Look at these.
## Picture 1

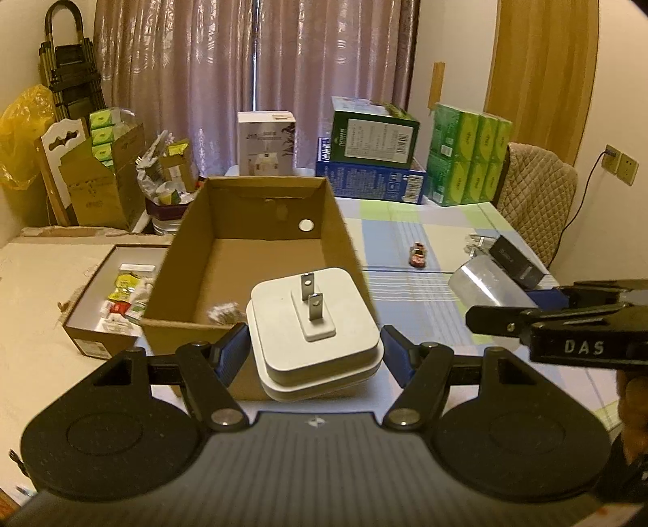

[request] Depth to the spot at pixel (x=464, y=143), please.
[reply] 66.4cm
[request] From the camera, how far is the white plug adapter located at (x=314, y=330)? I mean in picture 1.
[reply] 12.9cm
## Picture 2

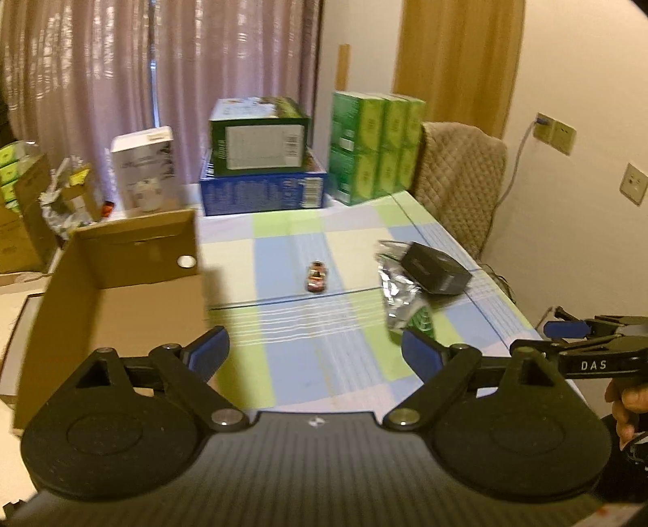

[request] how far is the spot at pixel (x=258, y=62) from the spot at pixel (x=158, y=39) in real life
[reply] 53.3cm
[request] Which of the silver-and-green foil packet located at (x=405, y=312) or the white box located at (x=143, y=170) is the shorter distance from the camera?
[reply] the silver-and-green foil packet
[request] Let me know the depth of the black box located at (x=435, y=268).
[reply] 42.5cm
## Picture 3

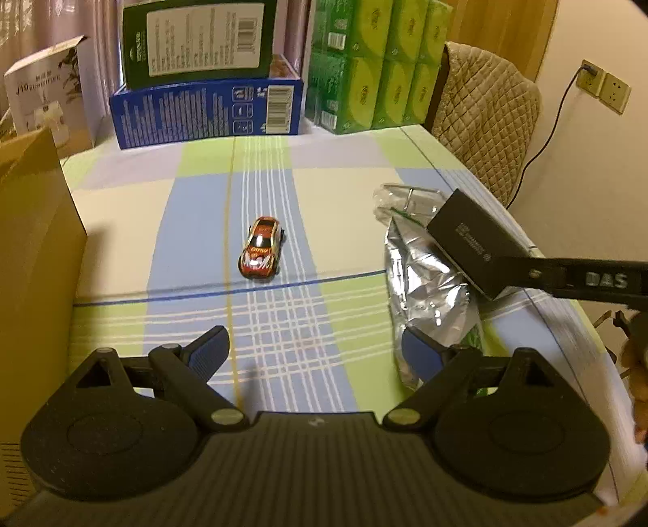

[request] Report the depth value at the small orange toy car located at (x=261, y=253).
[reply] 24.4cm
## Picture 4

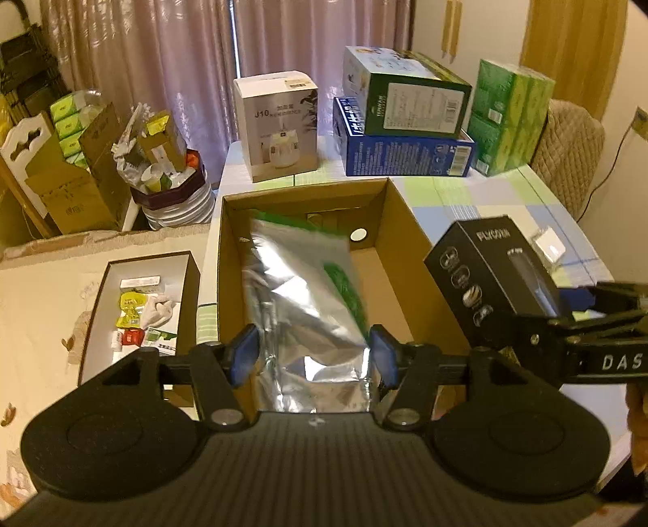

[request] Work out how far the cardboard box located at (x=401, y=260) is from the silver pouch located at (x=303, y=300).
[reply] 26.6cm
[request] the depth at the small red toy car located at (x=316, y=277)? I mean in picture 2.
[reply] 49.4cm
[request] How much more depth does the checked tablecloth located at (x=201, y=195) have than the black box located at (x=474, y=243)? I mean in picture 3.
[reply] 11.5cm
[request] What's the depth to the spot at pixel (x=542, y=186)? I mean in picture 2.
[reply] 79.2cm
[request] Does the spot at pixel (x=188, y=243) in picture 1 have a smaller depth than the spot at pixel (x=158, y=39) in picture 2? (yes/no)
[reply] yes
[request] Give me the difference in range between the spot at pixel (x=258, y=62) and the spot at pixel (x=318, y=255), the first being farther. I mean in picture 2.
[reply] 70.7cm
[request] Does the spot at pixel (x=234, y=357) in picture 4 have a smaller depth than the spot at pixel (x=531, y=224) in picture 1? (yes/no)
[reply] yes
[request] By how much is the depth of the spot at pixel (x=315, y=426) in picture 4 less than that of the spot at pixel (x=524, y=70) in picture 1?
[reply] 59.5cm
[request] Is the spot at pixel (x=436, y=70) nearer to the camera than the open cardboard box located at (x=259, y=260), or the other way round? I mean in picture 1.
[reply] the open cardboard box located at (x=259, y=260)
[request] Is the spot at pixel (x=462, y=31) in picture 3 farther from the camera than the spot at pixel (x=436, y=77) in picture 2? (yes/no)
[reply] no
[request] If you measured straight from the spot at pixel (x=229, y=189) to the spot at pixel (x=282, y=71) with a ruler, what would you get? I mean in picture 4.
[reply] 105.3cm
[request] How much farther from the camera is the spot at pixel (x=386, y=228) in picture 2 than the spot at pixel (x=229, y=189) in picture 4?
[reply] 10.5cm
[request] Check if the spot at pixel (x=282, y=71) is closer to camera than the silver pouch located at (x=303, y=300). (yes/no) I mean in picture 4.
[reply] no
